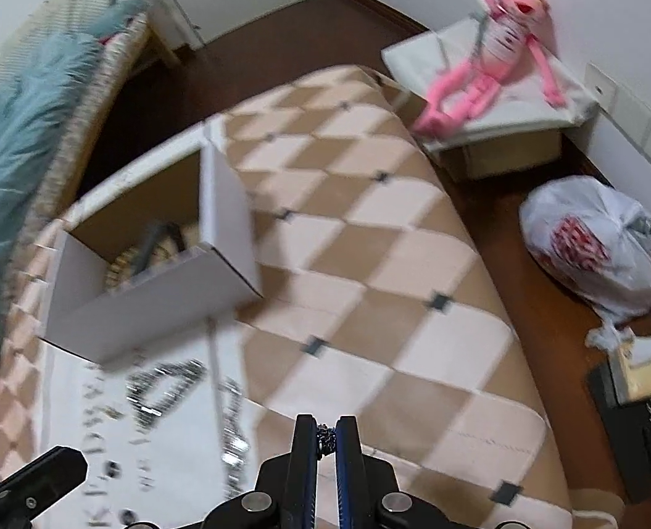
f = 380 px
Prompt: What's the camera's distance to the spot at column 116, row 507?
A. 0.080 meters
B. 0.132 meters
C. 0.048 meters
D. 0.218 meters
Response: D

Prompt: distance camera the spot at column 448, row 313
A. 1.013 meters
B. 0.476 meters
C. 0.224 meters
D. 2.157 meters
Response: C

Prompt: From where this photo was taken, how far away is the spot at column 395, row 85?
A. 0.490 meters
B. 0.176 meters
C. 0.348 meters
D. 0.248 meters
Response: A

